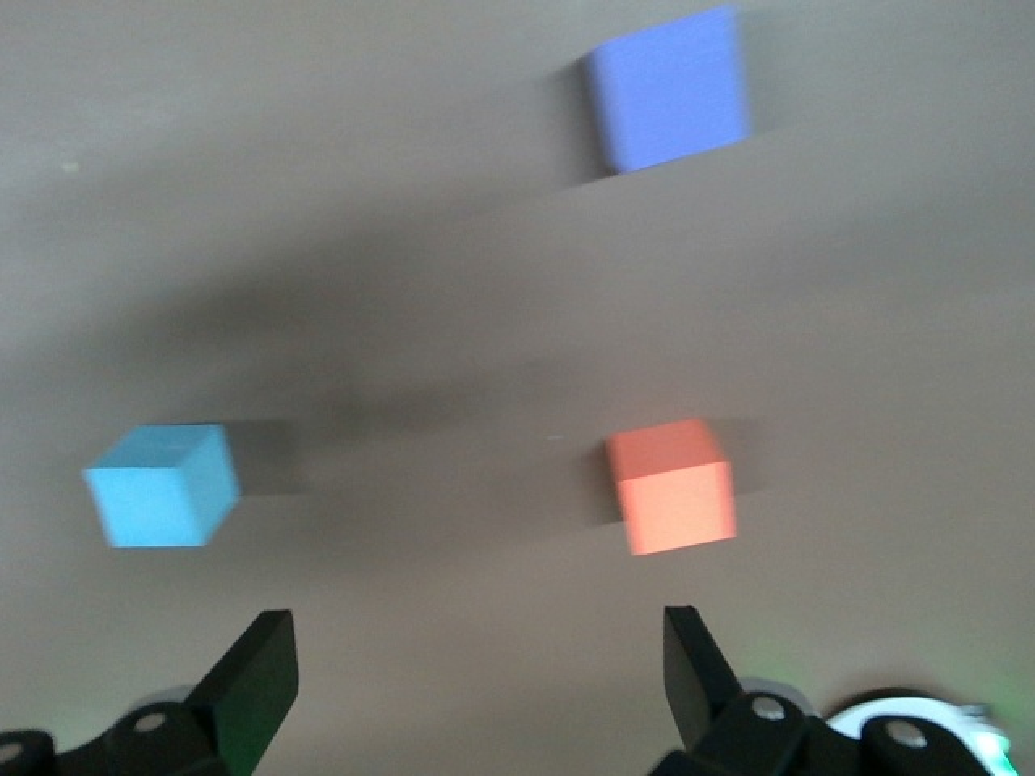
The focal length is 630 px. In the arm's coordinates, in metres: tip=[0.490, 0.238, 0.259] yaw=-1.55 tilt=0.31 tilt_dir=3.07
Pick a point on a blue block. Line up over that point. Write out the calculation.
Blue block: pixel (164, 485)
Where the gripper would land: (512, 316)
Error right in the image ~ -0.215 m
Error up in the image ~ -0.091 m
Image right, in the arm's axes = (cos(yaw), sin(yaw)) = (cos(-1.55), sin(-1.55)) = (0.021, -1.000)
Image up, in the arm's axes = (-sin(yaw), cos(yaw)) = (1.000, 0.021)
Move = error right * image right + error up * image up = -0.215 * (0.021, -1.000) + (-0.091) * (1.000, 0.021) = (-0.096, 0.213) m
New position = tip + move = (0.490, 0.238) + (-0.096, 0.213) = (0.394, 0.451) m
Distance to move = sqrt((-0.096)**2 + 0.213**2) = 0.234 m
Lined up before the move (within 0.02 m)? 0.234 >= 0.02, so no
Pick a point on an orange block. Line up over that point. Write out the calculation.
Orange block: pixel (670, 468)
Where the gripper would land: (512, 316)
Error right in the image ~ 0.099 m
Error up in the image ~ -0.082 m
Image right, in the arm's axes = (cos(yaw), sin(yaw)) = (cos(-1.55), sin(-1.55)) = (0.021, -1.000)
Image up, in the arm's axes = (-sin(yaw), cos(yaw)) = (1.000, 0.021)
Move = error right * image right + error up * image up = 0.099 * (0.021, -1.000) + (-0.082) * (1.000, 0.021) = (-0.080, -0.101) m
New position = tip + move = (0.490, 0.238) + (-0.080, -0.101) = (0.410, 0.137) m
Distance to move = sqrt((-0.080)**2 + (-0.101)**2) = 0.129 m
Lined up before the move (within 0.02 m)? 0.129 >= 0.02, so no
